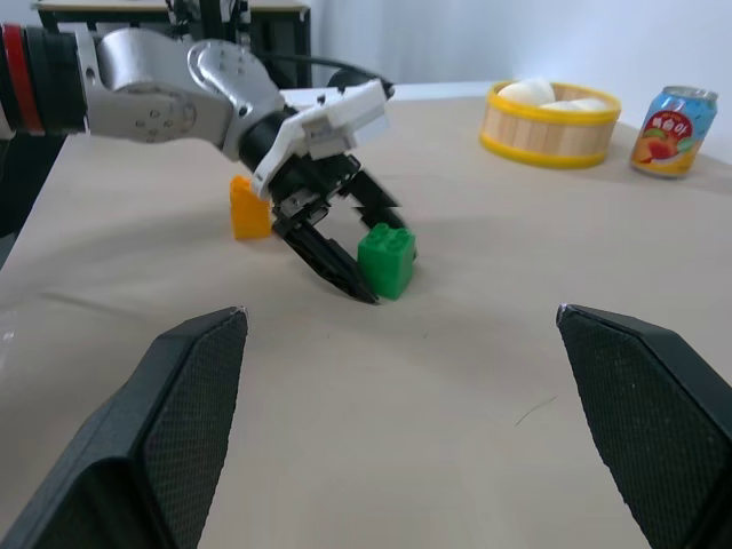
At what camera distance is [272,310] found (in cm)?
28.9

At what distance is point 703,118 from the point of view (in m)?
0.469

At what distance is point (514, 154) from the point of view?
534mm

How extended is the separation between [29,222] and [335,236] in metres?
0.252

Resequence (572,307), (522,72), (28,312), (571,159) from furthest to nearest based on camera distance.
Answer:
(522,72) → (571,159) → (28,312) → (572,307)

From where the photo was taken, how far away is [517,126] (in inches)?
20.43

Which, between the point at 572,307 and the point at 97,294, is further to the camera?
the point at 97,294

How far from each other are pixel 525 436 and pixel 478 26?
0.945 m

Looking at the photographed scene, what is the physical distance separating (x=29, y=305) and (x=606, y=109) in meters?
0.590

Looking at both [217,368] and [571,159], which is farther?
[571,159]

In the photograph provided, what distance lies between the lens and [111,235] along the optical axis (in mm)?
355

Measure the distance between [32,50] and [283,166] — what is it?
0.143m

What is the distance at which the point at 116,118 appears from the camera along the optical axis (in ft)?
0.869

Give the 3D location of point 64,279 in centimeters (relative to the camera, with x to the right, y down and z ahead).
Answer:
(-20.3, 0.4, 30.7)

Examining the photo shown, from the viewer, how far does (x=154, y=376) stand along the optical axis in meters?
0.066

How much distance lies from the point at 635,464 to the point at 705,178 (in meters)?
0.563

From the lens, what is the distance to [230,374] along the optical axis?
0.284ft

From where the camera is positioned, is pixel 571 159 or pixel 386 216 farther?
pixel 571 159

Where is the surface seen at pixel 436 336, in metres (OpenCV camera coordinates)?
(0.045, 0.037, 0.272)

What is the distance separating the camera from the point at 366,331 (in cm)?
27.6

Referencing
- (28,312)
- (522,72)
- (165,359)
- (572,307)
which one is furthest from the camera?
(522,72)

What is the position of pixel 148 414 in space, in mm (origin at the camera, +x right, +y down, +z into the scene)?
(-28, 19, 60)

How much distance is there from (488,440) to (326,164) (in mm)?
188
